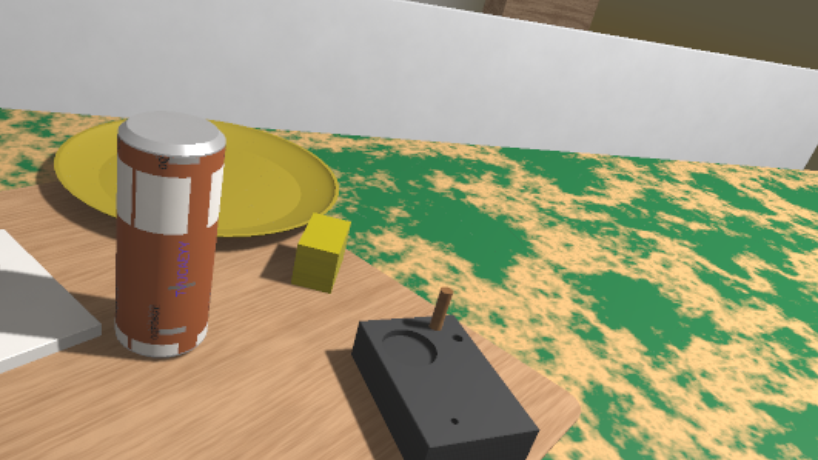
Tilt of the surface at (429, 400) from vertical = 90 deg
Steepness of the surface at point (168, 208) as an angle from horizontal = 90 deg
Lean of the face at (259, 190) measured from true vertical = 90 deg
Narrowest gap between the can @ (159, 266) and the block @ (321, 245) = 0.08 m
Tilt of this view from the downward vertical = 63 deg
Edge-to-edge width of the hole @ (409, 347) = 0.03 m
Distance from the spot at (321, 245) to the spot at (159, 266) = 0.14 m
